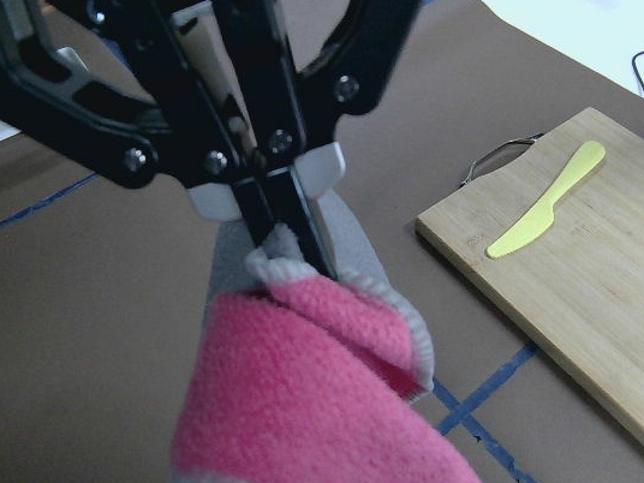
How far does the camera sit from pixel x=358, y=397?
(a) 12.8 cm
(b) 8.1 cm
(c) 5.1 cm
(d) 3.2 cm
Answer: a
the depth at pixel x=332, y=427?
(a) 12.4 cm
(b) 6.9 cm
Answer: a
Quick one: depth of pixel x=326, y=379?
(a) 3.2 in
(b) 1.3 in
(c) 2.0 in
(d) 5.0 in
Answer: d
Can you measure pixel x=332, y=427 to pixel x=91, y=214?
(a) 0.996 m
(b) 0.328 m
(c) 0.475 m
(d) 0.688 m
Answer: c
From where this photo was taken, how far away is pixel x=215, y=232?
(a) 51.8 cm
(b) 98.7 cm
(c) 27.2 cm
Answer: a
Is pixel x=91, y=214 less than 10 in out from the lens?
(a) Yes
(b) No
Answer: b
